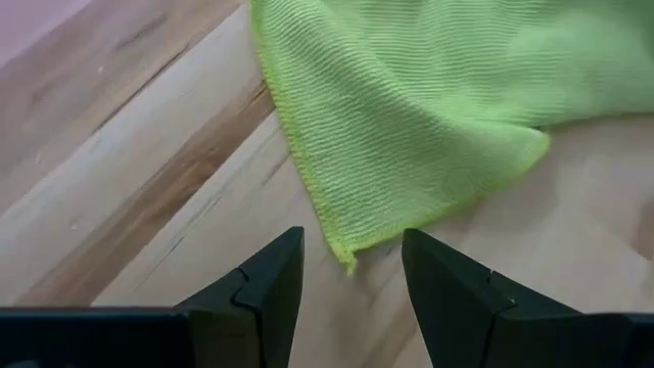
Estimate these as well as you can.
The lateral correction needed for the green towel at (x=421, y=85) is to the right.
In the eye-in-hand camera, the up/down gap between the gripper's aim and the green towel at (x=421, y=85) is 4.8 cm up.
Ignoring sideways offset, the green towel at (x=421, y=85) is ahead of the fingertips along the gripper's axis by 5.3 cm.
